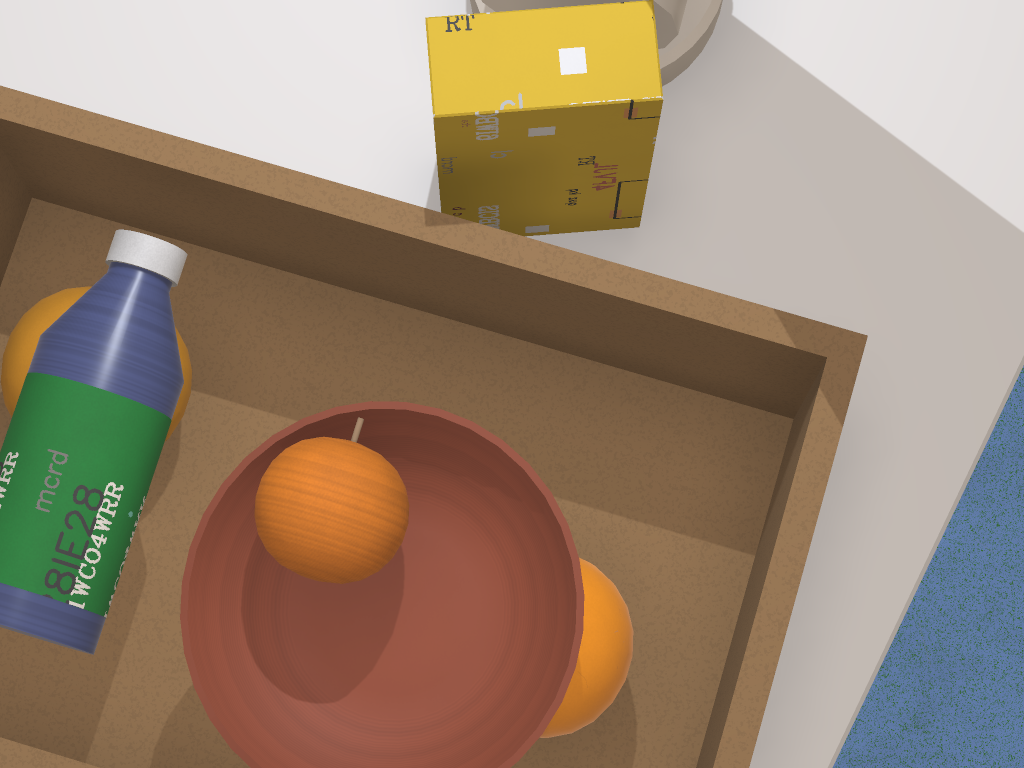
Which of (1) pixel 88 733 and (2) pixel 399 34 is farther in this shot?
(2) pixel 399 34

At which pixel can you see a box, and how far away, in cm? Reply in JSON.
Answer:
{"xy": [546, 115], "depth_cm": 95.4}

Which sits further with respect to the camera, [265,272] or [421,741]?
[265,272]

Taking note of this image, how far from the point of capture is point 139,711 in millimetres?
1064

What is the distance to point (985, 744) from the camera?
185.5cm

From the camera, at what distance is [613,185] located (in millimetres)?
1050

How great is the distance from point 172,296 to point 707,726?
0.302m

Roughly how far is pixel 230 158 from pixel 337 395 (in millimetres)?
142

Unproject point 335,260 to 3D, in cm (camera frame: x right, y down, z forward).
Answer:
(-7.5, -5.3, 106.2)

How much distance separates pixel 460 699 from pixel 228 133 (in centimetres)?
29.6

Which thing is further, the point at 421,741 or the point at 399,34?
the point at 399,34

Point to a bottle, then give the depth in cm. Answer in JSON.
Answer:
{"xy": [88, 445], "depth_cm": 95.4}

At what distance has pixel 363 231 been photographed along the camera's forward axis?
1003 millimetres

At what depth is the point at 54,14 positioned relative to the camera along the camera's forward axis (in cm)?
113.7

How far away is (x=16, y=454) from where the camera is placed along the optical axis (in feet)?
3.145

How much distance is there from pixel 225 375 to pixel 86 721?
0.530ft

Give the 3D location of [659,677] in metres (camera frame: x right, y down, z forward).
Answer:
(0.063, 0.126, 1.068)

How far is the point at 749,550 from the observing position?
108.0 centimetres

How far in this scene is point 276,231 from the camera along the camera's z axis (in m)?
1.044
